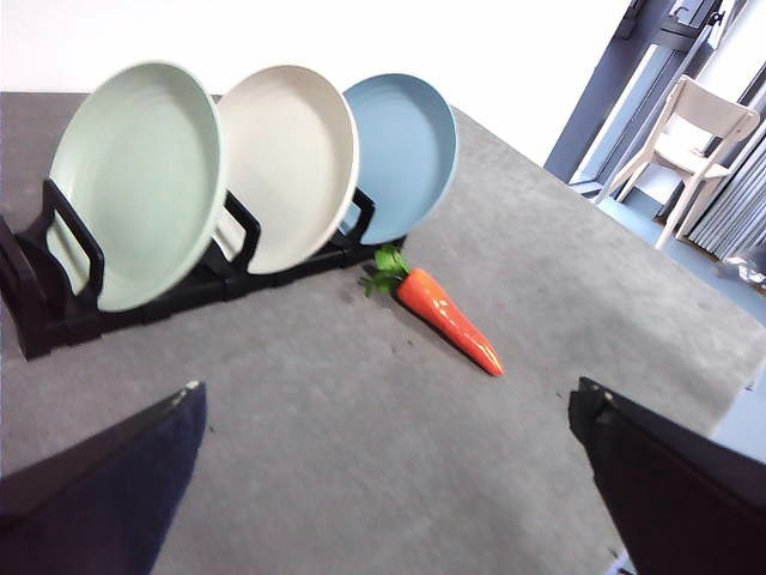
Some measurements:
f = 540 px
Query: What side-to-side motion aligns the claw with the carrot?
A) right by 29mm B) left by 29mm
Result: A)
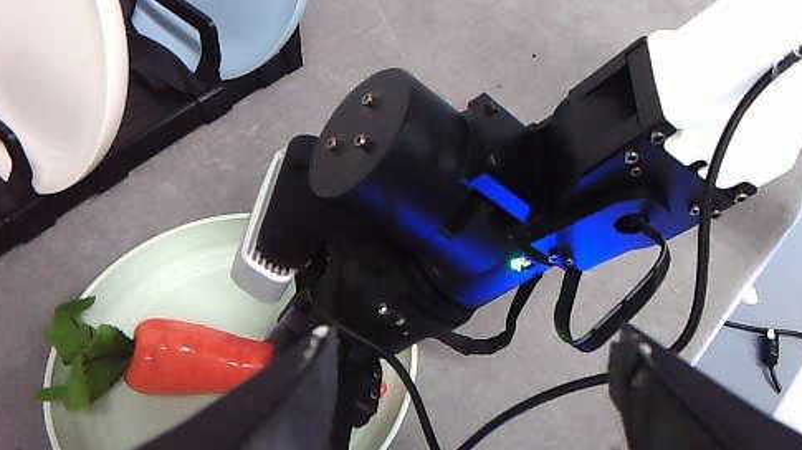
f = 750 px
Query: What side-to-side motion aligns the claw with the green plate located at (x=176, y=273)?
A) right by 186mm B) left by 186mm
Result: B)
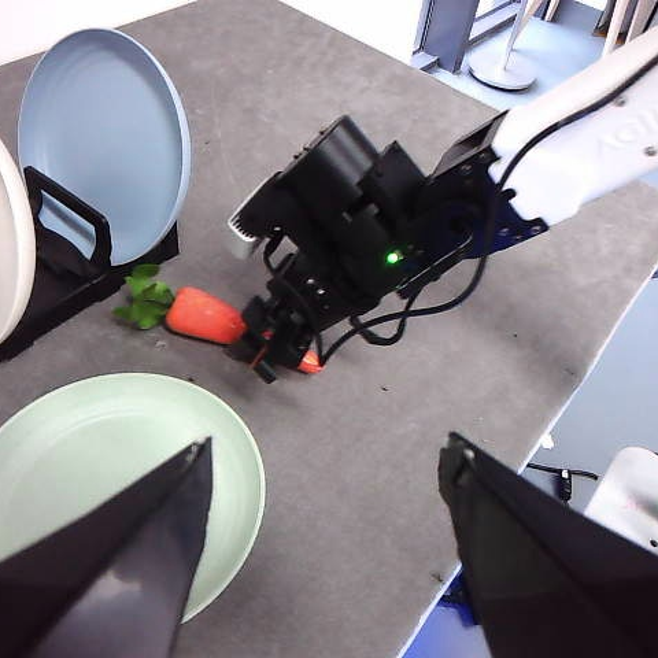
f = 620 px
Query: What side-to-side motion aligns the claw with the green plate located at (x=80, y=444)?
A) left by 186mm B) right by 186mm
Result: A)
